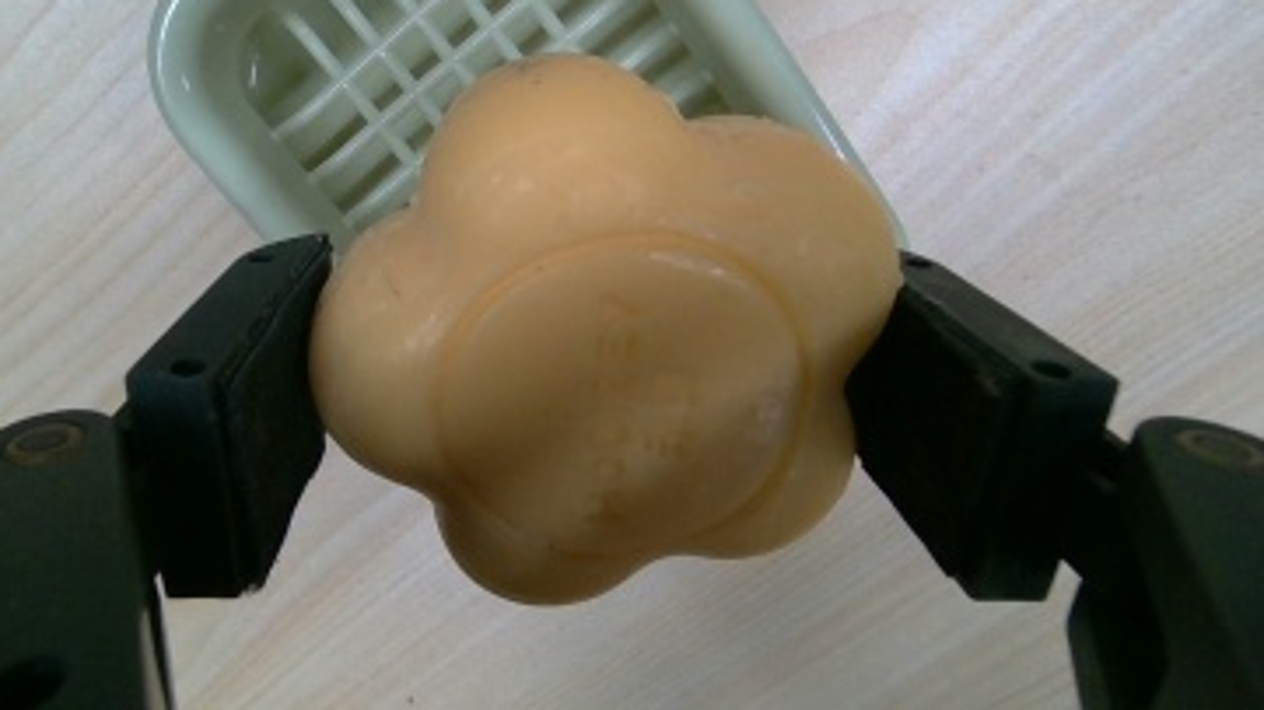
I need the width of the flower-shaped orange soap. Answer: 61 millimetres
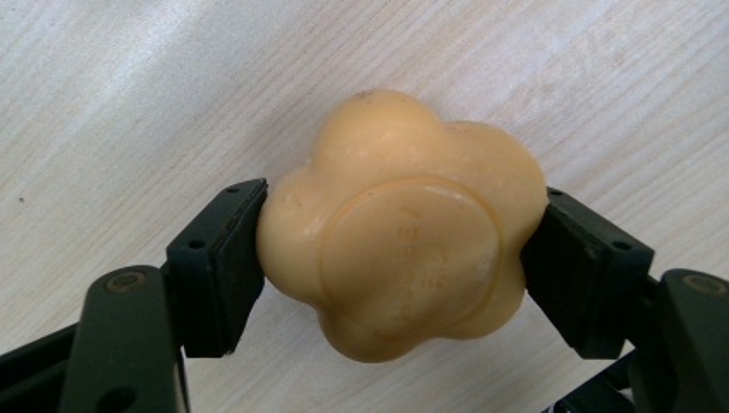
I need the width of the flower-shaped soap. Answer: 61 millimetres
